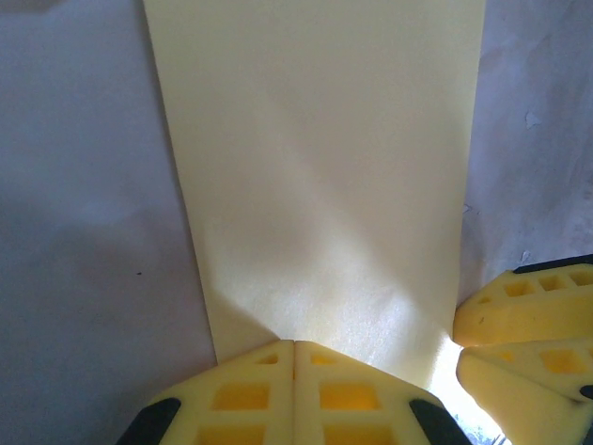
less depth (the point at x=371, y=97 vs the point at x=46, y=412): point at x=46, y=412
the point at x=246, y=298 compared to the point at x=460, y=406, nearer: point at x=246, y=298
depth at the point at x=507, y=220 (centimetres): 16
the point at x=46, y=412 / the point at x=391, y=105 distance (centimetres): 10
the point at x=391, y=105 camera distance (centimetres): 9
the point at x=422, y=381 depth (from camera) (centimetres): 15
